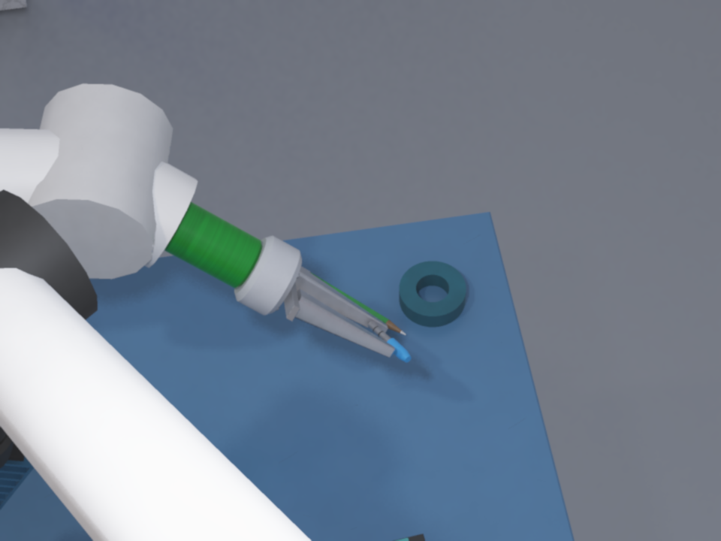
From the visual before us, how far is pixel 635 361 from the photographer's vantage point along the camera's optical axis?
245.9 centimetres

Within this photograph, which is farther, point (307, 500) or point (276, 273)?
point (307, 500)

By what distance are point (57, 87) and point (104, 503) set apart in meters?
2.20

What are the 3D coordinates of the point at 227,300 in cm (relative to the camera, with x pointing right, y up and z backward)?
(-13.0, -2.9, -146.2)

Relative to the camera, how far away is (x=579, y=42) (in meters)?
2.87

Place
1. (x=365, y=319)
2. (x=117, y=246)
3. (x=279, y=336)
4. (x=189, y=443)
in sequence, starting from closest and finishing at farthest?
1. (x=189, y=443)
2. (x=117, y=246)
3. (x=365, y=319)
4. (x=279, y=336)

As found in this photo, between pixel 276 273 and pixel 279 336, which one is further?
pixel 279 336

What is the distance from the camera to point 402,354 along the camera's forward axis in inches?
50.15

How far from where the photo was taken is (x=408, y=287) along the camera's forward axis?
56.80 inches

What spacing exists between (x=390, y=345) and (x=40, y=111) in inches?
66.80

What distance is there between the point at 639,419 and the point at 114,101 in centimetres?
140.7

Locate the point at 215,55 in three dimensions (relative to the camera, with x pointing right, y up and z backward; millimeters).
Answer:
(-278, 411, -2870)

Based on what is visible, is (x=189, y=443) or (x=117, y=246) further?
(x=117, y=246)

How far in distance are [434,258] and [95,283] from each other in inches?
13.24

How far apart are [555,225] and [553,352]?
26.1cm

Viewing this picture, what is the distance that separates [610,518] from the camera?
2.30m

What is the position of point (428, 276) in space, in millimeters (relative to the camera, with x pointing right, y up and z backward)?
(66, -5, -1452)

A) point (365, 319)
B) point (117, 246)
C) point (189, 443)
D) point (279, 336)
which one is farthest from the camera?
point (279, 336)

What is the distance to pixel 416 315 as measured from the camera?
142.9cm

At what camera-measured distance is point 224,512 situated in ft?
2.26

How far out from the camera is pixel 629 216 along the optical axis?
2.63 m

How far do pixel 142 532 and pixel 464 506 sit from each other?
66.2 cm

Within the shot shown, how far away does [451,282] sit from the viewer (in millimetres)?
1445
